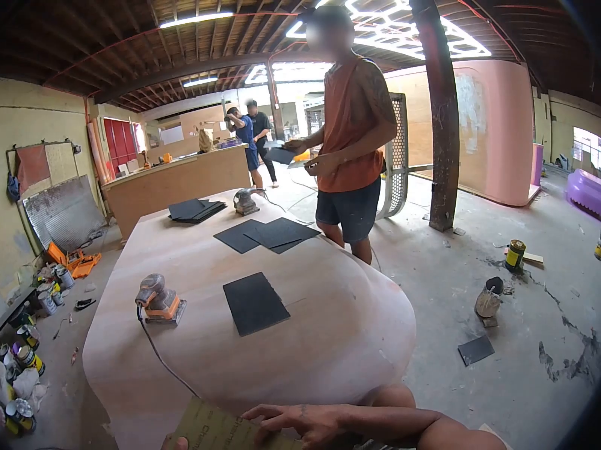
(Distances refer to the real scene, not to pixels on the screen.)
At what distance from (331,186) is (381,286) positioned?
1.576 ft

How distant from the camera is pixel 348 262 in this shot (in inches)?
30.59

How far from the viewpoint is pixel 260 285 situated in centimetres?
66.1

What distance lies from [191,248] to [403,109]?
1.895 m

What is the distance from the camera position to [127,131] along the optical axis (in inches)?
233.02

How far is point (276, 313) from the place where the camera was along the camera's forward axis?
557 mm

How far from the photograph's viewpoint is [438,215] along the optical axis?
1849mm

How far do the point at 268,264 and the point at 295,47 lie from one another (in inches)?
227.15

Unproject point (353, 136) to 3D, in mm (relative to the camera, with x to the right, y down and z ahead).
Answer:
(215, -349, 857)

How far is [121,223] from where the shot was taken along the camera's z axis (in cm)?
212.5

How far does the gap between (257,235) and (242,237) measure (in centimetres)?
6.9

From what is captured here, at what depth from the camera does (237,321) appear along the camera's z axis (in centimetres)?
53.7

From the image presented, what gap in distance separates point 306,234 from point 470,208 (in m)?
2.407

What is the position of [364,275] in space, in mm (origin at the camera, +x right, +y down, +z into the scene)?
(218, 172, 751)

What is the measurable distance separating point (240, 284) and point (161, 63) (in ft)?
19.310

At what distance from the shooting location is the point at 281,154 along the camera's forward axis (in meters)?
1.027

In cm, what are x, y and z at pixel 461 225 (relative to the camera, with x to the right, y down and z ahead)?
(162.0, 0.8, 189.9)

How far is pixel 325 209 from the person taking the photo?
3.903 ft
